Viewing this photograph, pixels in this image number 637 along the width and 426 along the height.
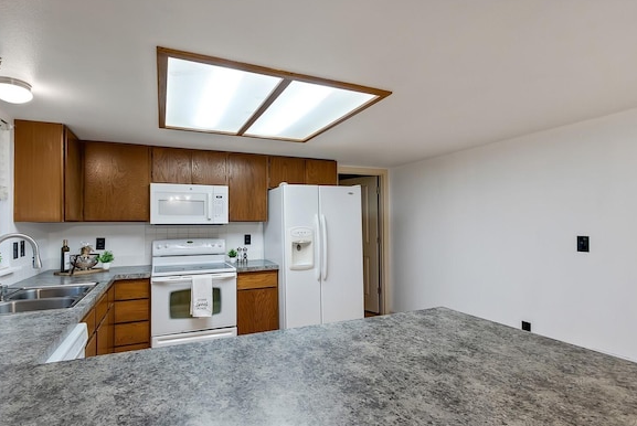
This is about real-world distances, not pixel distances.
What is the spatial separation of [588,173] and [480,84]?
52.4 inches

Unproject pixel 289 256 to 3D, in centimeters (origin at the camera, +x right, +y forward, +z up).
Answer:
(-29, 309, -44)

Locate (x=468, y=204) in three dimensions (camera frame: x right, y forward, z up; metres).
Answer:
(1.56, 3.32, 0.08)

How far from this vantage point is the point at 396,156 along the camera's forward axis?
365cm

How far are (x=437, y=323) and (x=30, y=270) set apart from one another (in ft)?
9.98

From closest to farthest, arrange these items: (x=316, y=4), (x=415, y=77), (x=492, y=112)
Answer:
(x=316, y=4) < (x=415, y=77) < (x=492, y=112)

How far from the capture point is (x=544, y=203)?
2658 millimetres

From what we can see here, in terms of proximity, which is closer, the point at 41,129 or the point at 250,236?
the point at 41,129

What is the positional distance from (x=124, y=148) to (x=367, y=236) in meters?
3.32

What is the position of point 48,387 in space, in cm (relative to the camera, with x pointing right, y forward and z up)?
(-68, 76, -44)

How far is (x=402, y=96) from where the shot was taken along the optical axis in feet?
6.26

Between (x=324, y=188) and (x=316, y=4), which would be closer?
(x=316, y=4)

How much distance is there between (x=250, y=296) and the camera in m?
3.06

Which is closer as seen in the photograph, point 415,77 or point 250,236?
point 415,77

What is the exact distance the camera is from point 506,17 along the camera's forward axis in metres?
1.20

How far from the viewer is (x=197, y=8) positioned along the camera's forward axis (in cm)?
110

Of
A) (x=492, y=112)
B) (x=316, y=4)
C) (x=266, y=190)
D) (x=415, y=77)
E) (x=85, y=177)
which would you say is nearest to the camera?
(x=316, y=4)

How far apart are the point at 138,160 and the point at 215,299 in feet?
4.94

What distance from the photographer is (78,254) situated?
9.31 ft

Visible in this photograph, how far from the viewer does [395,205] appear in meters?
4.37

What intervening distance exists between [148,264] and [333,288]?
6.38ft

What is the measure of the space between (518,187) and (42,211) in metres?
3.85

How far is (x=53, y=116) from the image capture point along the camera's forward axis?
2.12 meters
